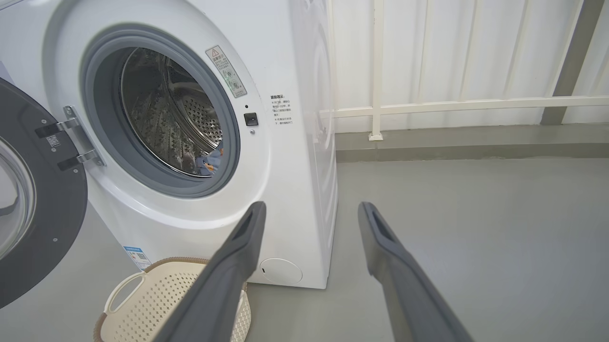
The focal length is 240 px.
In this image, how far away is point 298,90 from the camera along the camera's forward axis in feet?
1.098

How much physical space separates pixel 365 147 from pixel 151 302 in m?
0.958

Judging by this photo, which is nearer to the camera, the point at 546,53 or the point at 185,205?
the point at 185,205

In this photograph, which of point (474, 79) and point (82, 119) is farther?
point (474, 79)

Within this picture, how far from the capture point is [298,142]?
373 millimetres

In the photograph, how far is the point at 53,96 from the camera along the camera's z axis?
427mm

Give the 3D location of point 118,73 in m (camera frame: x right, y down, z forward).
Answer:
(-0.373, -0.198, 0.456)

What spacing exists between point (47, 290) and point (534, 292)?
1.347m

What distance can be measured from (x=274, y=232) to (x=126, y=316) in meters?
0.373

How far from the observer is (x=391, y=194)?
2.855ft

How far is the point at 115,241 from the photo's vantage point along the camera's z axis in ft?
2.734

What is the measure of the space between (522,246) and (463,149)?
1.676 feet

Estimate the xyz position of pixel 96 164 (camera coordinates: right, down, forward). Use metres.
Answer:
(-0.457, -0.015, 0.501)

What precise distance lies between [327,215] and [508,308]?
1.416ft

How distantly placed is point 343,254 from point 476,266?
33.0 centimetres

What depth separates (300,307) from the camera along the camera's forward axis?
54.5 cm

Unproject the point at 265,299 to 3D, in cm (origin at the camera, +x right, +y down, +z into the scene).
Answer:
(-9.3, 32.2, 57.6)

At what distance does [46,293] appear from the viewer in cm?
67.9

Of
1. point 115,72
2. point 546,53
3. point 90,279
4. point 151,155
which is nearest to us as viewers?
point 115,72

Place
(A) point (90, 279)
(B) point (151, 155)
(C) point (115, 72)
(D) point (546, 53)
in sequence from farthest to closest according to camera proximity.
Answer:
(D) point (546, 53) → (A) point (90, 279) → (B) point (151, 155) → (C) point (115, 72)

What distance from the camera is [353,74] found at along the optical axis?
1.046 m

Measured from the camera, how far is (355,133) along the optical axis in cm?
124.6

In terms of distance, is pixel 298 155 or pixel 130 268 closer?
pixel 298 155
